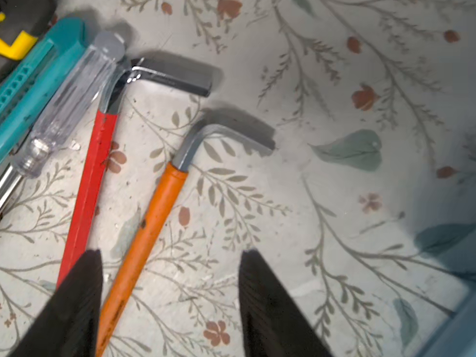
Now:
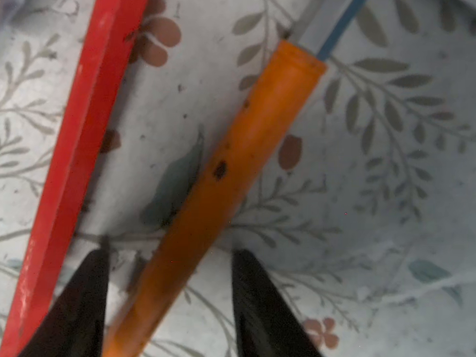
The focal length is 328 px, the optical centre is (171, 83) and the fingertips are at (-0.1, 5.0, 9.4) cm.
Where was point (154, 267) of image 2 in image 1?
[115, 280]
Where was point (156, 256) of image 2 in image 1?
[117, 274]
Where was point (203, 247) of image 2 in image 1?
[140, 270]
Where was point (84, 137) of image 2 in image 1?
[86, 205]
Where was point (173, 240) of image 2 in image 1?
[124, 264]
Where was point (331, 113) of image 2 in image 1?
[201, 195]
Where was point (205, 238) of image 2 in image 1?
[140, 264]
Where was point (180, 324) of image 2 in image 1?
[134, 325]
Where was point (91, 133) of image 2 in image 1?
[89, 204]
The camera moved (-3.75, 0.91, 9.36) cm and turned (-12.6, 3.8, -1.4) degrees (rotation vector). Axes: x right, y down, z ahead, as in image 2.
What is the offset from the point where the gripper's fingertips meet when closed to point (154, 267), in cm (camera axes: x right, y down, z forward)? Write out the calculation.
Match in image 1: (115, 280)
Lens distortion: small, but non-square pixels can throw off triangulation
Estimated depth: about 8.8 cm
Right of the camera: about -0.4 cm
Down from the camera: about 4.6 cm
From the fingertips = (right, down, depth) - fingertips = (-0.4, 4.6, 8.8) - (-0.1, 5.0, 9.4) = (-0.3, -0.4, -0.6) cm
Between the fingers? yes
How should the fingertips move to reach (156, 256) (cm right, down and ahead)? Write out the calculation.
Match in image 1: (117, 274)
Lens distortion: small, but non-square pixels can throw off triangulation
Estimated depth: about 8.8 cm
Right of the camera: about -0.4 cm
Down from the camera: about 4.4 cm
From the fingertips = (right, down, depth) - fingertips = (-0.4, 4.4, 8.8) - (-0.1, 5.0, 9.4) = (-0.3, -0.6, -0.6) cm
Between the fingers? yes
